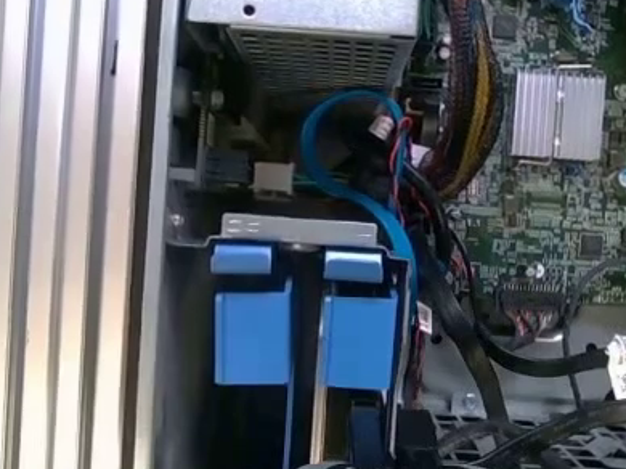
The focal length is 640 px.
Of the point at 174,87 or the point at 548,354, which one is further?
the point at 548,354

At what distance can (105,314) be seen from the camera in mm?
341

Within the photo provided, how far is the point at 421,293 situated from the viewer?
0.742ft

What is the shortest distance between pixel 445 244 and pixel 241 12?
0.384 ft

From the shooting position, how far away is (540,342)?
0.325 meters

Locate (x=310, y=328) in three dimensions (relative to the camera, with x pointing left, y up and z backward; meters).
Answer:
(0.001, -0.028, -0.188)

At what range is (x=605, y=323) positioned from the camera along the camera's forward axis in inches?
12.67

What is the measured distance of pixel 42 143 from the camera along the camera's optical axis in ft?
1.114

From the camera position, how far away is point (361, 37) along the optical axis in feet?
0.563

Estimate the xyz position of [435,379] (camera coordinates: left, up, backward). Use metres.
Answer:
(-0.064, -0.075, -0.325)

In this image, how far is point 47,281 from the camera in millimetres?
341

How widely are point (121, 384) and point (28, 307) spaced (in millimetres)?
64

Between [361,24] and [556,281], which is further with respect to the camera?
[556,281]

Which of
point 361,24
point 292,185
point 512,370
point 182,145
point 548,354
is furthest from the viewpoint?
point 548,354

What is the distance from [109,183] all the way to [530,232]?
8.59 inches

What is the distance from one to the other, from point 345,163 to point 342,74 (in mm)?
49

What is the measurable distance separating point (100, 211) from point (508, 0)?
9.22 inches

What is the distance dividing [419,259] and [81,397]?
0.214 metres

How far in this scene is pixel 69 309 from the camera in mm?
341

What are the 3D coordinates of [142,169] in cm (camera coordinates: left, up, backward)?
(4.5, 1.7, -17.1)

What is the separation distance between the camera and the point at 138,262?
17.2cm

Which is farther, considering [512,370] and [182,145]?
[512,370]

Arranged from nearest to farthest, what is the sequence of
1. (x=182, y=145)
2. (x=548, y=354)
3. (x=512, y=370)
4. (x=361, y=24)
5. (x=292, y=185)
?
(x=361, y=24) < (x=182, y=145) < (x=292, y=185) < (x=512, y=370) < (x=548, y=354)
